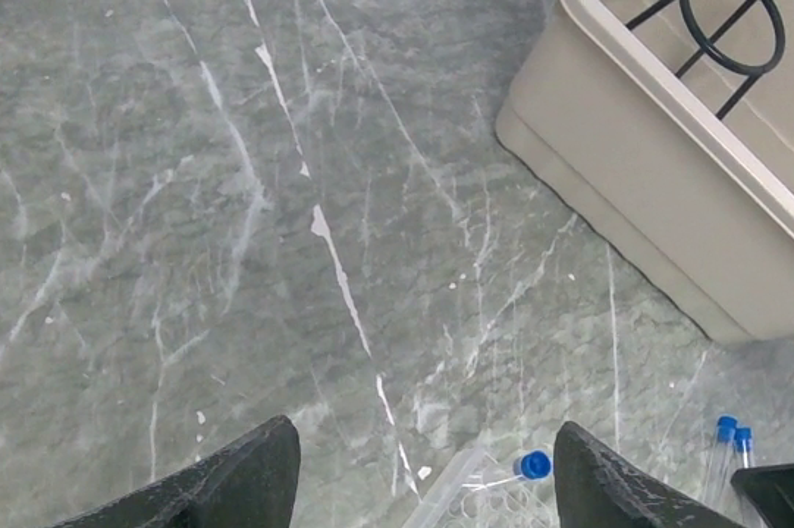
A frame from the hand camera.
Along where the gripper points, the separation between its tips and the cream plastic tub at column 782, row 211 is 19.4 centimetres.
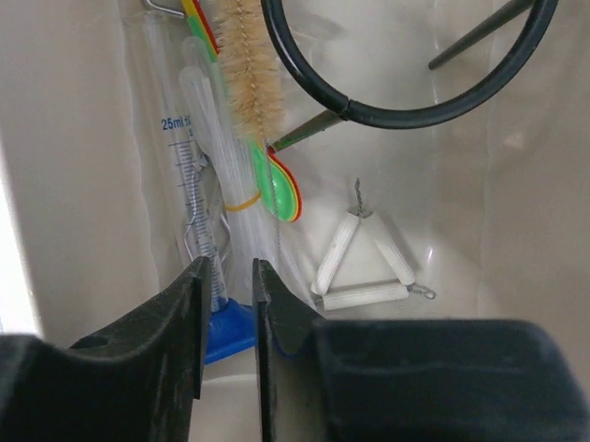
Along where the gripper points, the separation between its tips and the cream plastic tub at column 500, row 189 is 6.3 centimetres.
